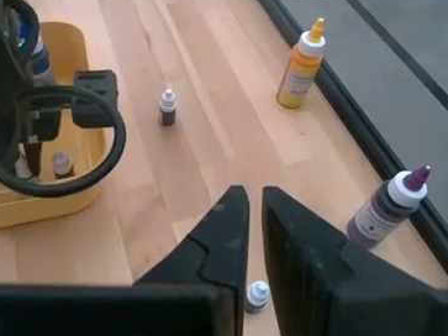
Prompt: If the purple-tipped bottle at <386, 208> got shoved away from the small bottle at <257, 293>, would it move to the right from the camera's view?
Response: yes

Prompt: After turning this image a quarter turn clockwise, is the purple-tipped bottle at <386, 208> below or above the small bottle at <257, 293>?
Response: below

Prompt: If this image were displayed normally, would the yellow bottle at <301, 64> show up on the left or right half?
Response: right

